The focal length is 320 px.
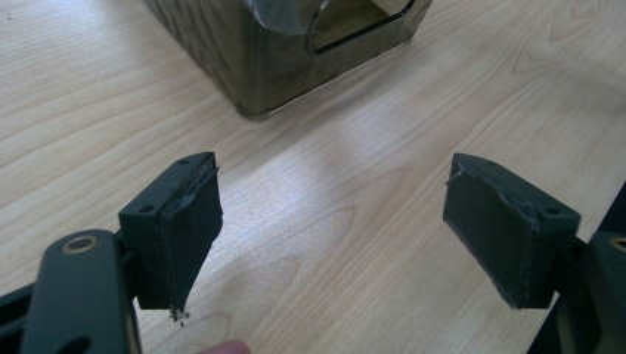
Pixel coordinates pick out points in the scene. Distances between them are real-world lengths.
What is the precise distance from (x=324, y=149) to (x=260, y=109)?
4.1cm

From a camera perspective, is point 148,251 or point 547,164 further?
point 547,164

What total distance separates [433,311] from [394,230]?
0.041m

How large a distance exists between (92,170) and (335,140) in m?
0.122

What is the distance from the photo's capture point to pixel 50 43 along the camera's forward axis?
0.178 m

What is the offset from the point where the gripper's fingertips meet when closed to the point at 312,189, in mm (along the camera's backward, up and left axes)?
(-57, -11, 5)

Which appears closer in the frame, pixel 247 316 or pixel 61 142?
pixel 247 316

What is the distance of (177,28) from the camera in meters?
0.183

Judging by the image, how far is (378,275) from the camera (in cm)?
15.0

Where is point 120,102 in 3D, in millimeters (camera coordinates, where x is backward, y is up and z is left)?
(-168, 40, 102)

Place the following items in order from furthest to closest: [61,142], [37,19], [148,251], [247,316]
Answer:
[37,19] > [61,142] > [247,316] > [148,251]

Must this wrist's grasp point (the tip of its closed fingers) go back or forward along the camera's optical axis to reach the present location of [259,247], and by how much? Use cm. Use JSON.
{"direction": "forward", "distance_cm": 3.8}

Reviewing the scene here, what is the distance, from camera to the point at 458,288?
0.504ft

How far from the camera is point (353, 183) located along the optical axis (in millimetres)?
171

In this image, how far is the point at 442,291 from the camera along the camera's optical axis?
0.151 meters

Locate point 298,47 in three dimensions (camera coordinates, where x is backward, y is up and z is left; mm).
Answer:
(-153, 62, 7)

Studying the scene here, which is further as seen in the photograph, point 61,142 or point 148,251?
point 61,142

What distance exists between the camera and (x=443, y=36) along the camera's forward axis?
24.8cm

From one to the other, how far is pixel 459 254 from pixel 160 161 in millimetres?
157

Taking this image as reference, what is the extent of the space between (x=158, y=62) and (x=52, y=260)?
0.152m

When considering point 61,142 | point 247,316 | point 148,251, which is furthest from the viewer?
point 61,142

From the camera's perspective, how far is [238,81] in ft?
0.518

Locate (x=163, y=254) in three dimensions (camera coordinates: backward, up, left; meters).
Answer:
(-0.072, -0.017, 0.034)

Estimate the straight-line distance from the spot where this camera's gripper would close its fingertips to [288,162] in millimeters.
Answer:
64

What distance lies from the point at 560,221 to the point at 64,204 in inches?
7.01

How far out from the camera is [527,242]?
7.4 centimetres

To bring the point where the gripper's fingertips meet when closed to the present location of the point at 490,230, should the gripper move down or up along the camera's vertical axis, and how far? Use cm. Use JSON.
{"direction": "down", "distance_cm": 1.9}
